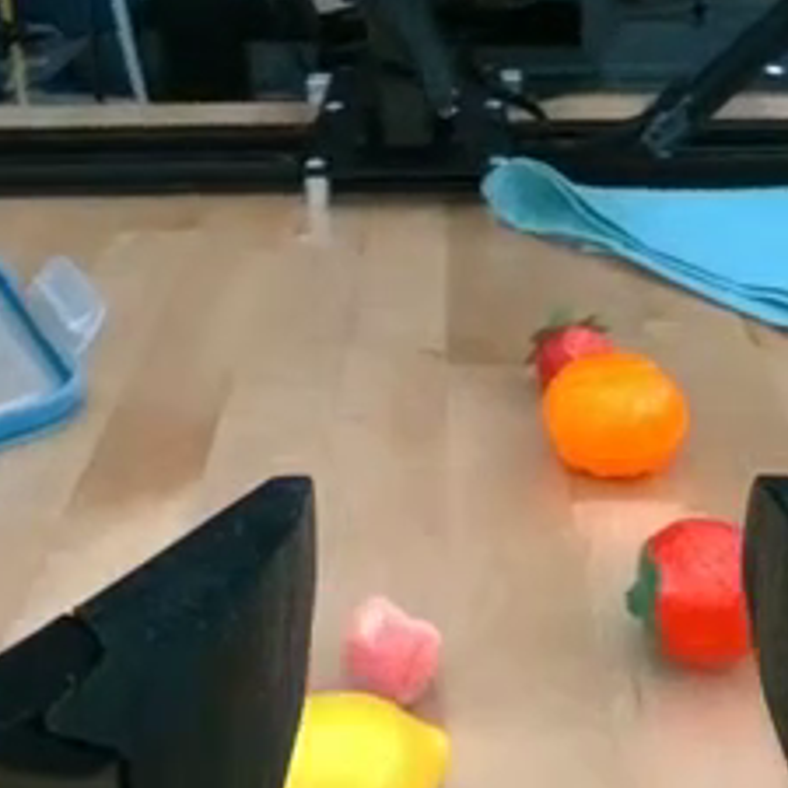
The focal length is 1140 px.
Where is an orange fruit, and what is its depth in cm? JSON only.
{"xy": [614, 408], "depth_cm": 41.9}
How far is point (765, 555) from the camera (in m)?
0.10
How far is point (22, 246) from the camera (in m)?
0.63
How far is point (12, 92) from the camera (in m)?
2.53
